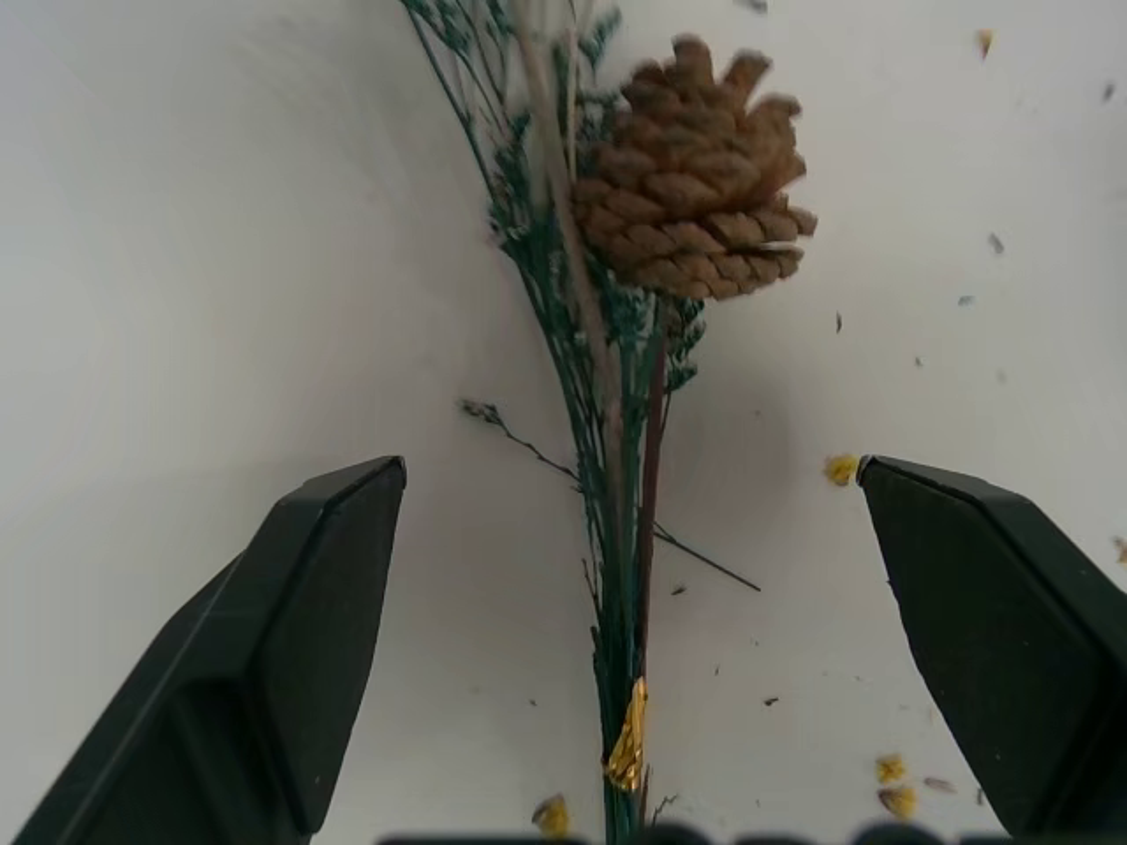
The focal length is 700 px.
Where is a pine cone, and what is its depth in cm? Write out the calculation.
Position in the image: (682, 210)
Endpoints: (672, 292), (733, 60)
Size in the image = √((733 − 672)² + (292 − 60)²) = 240 px
True size ≈ 3.4 cm
Depth = focal length × true size ÷ size in the image = 700 × 3.4 ÷ 240 = 9.9 cm
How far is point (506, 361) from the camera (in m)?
0.13
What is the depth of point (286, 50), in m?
0.13
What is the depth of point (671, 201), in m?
0.10
